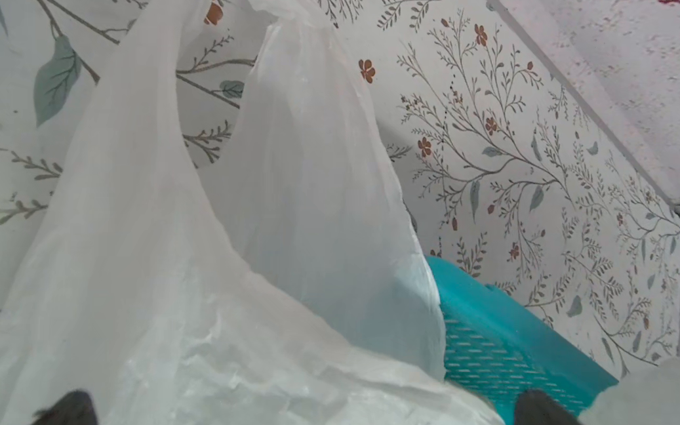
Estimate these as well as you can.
Along the viewing direction, how far away is the spot at pixel (x=458, y=35)?
[1] 5 cm
[2] 10 cm
[3] 20 cm
[4] 37 cm
-> 4
Camera-to-spot at pixel (x=625, y=356) range?
[1] 35 cm
[2] 55 cm
[3] 15 cm
[4] 23 cm
-> 2
Quick one: depth of the spot at pixel (x=470, y=225)?
[1] 77 cm
[2] 18 cm
[3] 38 cm
[4] 157 cm
-> 3
How far is the spot at pixel (x=652, y=31) from where the picture was taken?
[1] 87 cm
[2] 23 cm
[3] 45 cm
[4] 169 cm
-> 3
What's the camera's distance to the spot at pixel (x=654, y=23)?
[1] 8 cm
[2] 44 cm
[3] 15 cm
[4] 25 cm
-> 2
